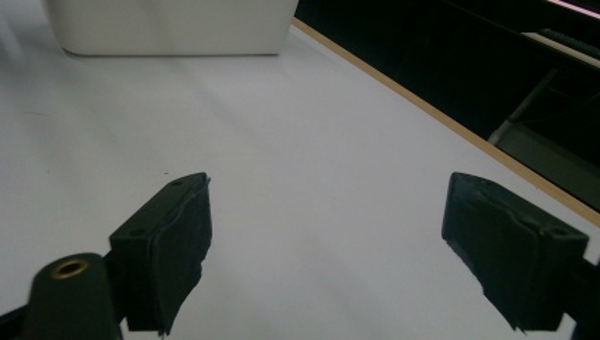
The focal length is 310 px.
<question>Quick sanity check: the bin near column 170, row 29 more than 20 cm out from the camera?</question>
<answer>Yes</answer>
